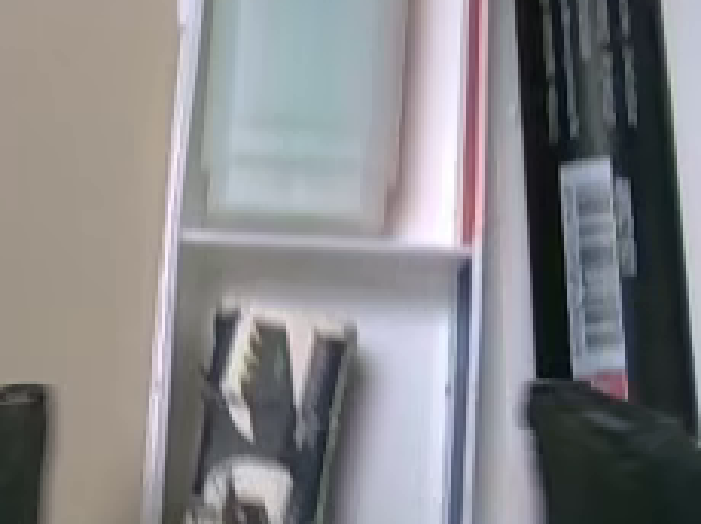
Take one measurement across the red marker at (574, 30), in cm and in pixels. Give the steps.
Physical size: about 1.7 cm
Endpoints: (519, 35), (659, 23)
Size in the image = sqrt((659 - 519)^2 + (35 - 23)^2) = 141 px
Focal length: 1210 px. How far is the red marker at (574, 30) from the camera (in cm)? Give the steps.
Depth = focal length * physical size / size in the image = 1210 * 1.7 / 141 = 14.6 cm
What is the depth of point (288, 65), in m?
0.159
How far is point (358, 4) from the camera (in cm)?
15.9
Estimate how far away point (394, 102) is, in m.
0.158
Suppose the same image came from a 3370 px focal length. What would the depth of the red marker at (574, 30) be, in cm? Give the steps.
Depth = focal length * physical size / size in the image = 3370 * 1.7 / 141 = 40.6 cm
